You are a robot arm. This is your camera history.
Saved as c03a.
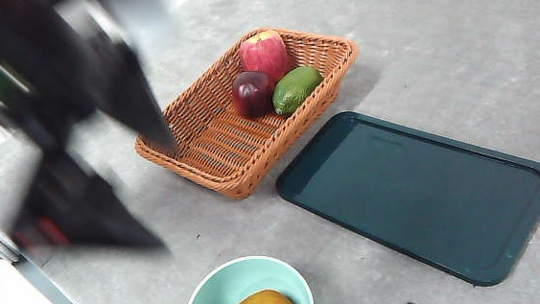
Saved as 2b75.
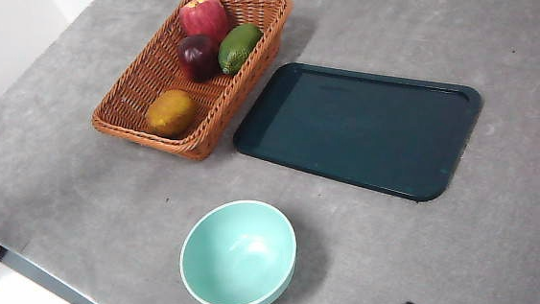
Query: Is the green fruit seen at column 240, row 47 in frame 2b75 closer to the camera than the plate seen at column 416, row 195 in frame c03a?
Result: No
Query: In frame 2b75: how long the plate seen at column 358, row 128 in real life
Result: 27.0cm
